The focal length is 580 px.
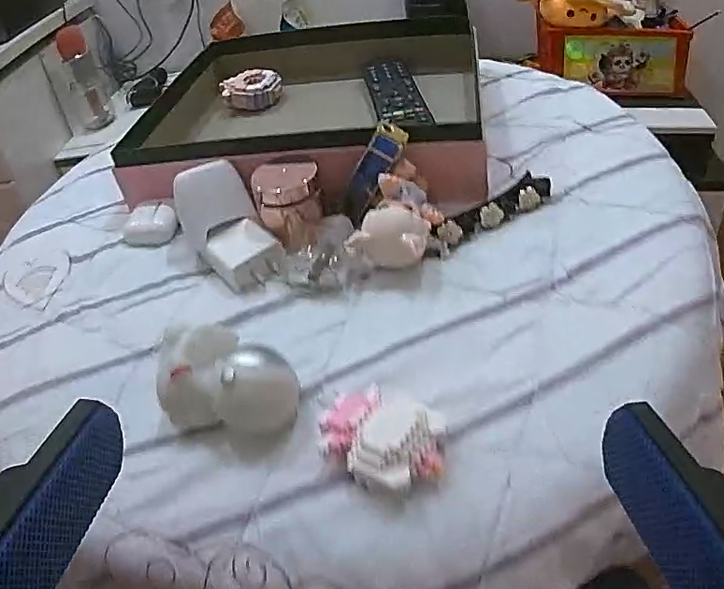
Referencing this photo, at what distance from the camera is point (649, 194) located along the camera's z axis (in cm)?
36.6

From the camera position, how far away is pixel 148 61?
1410 millimetres

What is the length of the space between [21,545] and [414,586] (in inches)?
7.47

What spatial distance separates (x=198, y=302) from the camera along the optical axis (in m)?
0.36

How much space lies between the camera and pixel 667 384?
0.26 meters

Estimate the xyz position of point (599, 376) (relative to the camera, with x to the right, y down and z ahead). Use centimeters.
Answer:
(11.8, 4.3, 27.1)

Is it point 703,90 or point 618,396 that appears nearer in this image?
point 618,396

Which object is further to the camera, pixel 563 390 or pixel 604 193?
pixel 604 193

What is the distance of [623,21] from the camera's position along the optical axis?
40.38 inches

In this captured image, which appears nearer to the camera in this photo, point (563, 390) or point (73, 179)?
point (563, 390)

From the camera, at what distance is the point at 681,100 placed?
106.1 cm

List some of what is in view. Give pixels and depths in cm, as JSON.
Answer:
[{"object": "white plush rabbit", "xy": [188, 375], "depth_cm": 26.5}, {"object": "silvery dome", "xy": [263, 390], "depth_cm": 25.8}]

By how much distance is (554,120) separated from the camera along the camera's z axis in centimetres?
44.9

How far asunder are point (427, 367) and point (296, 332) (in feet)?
0.26

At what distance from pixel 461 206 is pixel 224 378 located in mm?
212

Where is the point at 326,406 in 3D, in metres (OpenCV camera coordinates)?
(-0.017, 0.056, 0.284)

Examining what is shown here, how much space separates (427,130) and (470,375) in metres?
0.17

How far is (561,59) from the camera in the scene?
3.498 ft
